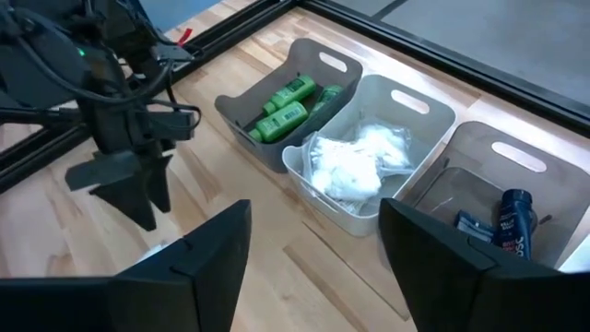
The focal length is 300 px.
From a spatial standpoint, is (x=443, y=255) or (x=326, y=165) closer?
(x=443, y=255)

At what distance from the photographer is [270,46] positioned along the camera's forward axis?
0.627 metres

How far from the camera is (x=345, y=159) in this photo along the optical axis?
398 millimetres

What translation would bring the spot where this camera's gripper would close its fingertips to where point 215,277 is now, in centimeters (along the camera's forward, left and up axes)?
(-3.7, 2.9, -0.8)

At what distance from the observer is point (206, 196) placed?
17.43 inches

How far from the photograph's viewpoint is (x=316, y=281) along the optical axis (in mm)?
356

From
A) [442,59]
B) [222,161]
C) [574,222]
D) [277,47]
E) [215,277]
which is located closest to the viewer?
[215,277]

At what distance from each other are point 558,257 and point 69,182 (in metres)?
0.443

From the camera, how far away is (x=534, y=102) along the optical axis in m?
0.438

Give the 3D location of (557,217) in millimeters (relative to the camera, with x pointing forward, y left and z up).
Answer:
(330, -292, -57)

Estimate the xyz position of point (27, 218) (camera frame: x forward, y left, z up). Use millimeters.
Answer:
(467, 418, -83)

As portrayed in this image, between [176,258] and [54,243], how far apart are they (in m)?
0.498

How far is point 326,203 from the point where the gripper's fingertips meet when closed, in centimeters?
24.4

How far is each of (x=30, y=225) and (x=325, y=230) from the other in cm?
45.1

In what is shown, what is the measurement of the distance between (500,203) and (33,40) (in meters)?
0.505

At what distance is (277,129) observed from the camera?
0.457 metres

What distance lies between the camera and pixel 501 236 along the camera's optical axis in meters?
0.338

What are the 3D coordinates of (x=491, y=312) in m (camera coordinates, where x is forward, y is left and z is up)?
(0.061, -0.040, -0.030)

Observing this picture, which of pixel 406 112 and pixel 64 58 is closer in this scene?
pixel 64 58

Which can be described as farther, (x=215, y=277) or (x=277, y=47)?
(x=277, y=47)

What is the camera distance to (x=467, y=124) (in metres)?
0.354

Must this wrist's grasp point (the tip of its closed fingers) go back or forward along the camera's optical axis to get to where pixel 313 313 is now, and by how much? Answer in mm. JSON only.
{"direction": "forward", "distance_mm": 228}

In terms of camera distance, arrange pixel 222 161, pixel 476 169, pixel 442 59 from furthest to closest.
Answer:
1. pixel 442 59
2. pixel 222 161
3. pixel 476 169

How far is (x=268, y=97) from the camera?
498 mm

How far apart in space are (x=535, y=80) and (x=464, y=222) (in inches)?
68.81

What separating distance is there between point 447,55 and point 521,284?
21.99 inches

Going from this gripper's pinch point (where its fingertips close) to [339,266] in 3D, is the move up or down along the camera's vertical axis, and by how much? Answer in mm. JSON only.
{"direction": "down", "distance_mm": 103}
